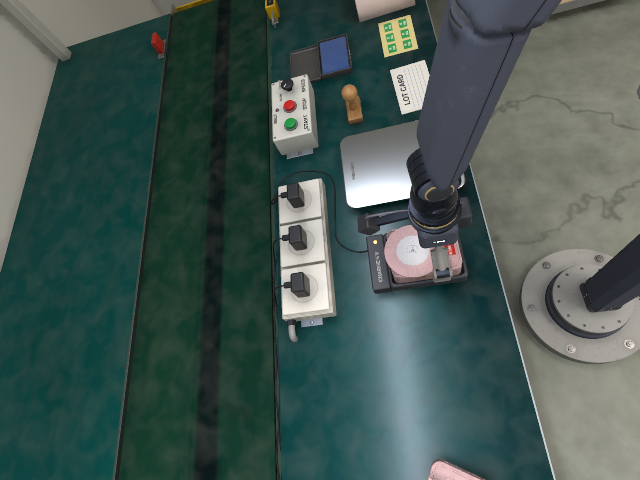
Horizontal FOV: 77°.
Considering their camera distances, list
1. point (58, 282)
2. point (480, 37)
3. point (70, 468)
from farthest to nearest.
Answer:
1. point (58, 282)
2. point (70, 468)
3. point (480, 37)

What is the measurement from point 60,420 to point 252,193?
57.6 centimetres

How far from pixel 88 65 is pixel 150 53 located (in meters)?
0.217

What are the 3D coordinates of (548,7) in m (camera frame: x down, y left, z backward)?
(-0.140, -0.138, -0.244)

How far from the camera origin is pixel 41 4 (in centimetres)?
127.2

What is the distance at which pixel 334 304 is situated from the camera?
2.318 ft

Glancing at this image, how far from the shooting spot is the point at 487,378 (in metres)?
0.612

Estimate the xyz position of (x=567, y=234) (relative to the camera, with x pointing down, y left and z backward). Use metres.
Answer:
(-0.019, -0.851, -1.392)

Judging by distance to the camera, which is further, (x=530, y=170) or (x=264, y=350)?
(x=530, y=170)

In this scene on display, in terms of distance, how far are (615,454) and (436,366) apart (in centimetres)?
90.5

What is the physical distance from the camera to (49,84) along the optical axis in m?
1.248

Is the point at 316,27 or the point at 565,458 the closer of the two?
the point at 316,27

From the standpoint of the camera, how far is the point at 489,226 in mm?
1474

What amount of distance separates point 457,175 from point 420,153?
2.12 inches

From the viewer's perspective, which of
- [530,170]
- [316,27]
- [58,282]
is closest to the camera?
[58,282]

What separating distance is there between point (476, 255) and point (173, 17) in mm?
1105

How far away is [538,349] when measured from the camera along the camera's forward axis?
4.203 feet

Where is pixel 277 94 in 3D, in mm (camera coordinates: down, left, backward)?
(-316, 92, -879)

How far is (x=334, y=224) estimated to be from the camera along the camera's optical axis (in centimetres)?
78.2

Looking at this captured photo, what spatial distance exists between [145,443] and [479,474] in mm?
557

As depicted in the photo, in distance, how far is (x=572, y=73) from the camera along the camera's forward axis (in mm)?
1624

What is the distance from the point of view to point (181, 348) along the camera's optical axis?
775 mm

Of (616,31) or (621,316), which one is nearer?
(621,316)
